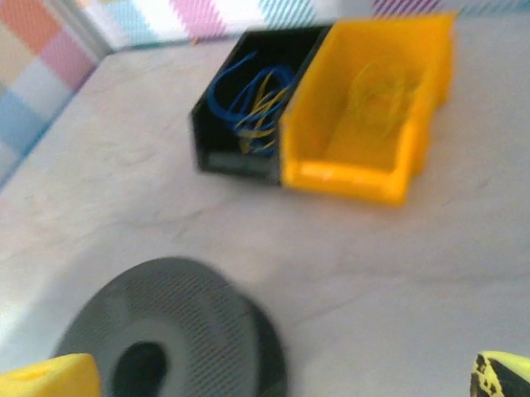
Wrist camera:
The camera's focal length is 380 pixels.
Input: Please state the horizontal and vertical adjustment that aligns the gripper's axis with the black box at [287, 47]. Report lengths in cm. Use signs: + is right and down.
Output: 0.8, -7.2
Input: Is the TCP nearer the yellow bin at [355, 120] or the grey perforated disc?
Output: grey perforated disc
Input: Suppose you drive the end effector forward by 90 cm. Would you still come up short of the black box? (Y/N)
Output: N.
